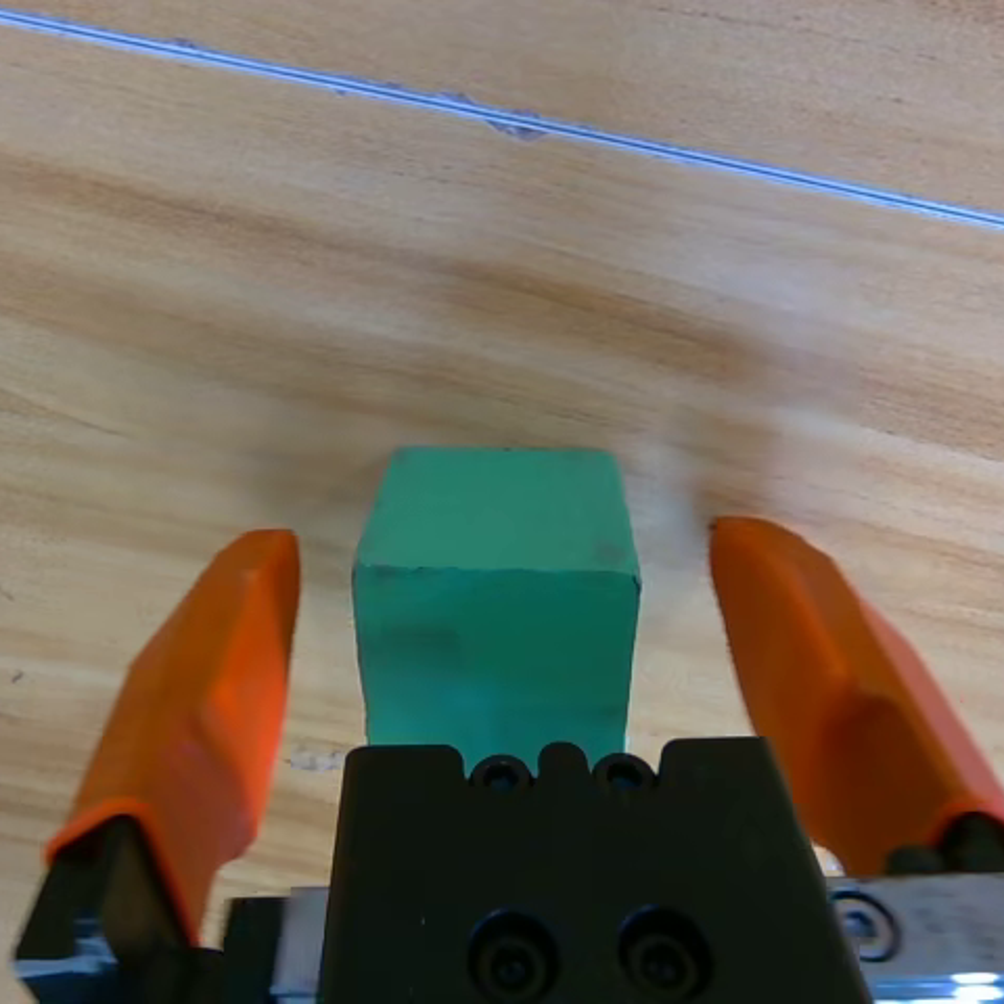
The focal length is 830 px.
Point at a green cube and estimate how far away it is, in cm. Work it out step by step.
Position in the image: (496, 565)
Edges: (354, 608), (636, 608)
Apparent size = 636 - 354 = 282 px
Actual size ≈ 3.9 cm
Distance = focal length · actual size / apparent size = 830 · 3.9 / 282 = 11.5 cm
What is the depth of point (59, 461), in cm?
15.7
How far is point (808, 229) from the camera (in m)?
0.13
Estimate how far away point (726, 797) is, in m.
0.07
